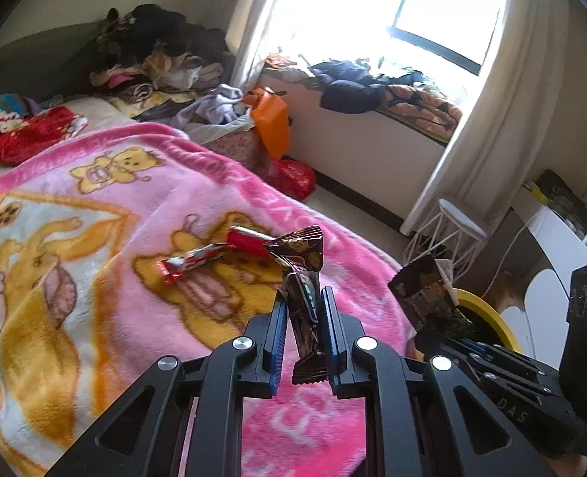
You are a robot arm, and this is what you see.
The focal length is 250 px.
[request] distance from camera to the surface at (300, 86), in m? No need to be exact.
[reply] roughly 1.44 meters
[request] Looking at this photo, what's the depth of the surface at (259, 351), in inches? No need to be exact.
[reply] roughly 3 inches
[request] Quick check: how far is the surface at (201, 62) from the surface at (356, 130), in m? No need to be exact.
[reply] roughly 1.15 meters
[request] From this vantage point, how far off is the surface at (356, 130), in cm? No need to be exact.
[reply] roughly 140 centimeters
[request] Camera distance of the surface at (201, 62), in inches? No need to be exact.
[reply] roughly 49 inches
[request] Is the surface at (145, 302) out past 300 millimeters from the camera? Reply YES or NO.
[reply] NO
